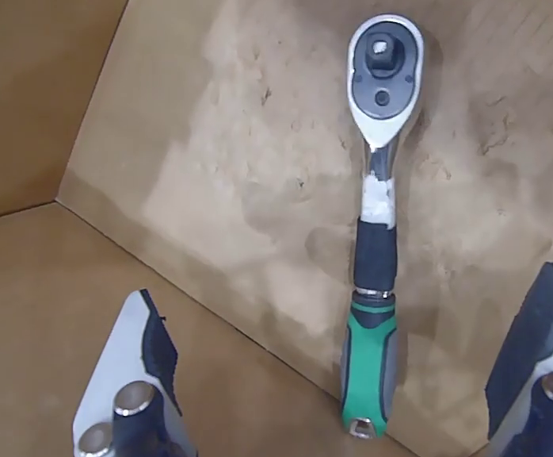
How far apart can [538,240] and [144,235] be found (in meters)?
0.21

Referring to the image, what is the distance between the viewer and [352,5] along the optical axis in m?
0.16

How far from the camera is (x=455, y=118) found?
15.8 centimetres

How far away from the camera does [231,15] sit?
0.18 m

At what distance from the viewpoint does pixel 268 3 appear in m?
0.17

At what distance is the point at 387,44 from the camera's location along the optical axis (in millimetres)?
140

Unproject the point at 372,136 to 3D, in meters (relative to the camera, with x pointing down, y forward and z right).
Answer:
(-0.036, 0.152, 0.038)

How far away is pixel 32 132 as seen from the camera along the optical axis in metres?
0.20

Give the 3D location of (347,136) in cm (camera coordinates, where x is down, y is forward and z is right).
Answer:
(-4.1, 17.6, 3.2)

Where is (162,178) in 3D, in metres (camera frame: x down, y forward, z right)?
(-0.025, 0.216, -0.058)

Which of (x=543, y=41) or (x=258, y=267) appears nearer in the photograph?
(x=543, y=41)

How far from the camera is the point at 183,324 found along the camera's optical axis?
0.22 m

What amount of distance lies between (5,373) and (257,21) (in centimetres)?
17.3

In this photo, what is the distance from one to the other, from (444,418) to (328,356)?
2.98 inches

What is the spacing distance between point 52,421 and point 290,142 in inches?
5.75

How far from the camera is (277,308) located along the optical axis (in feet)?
0.71

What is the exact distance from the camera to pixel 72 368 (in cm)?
17.5

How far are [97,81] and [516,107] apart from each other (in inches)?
7.80

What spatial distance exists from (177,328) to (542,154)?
19.8 centimetres

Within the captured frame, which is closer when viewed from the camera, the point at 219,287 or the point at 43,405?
the point at 43,405

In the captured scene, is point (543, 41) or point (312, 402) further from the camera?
point (312, 402)
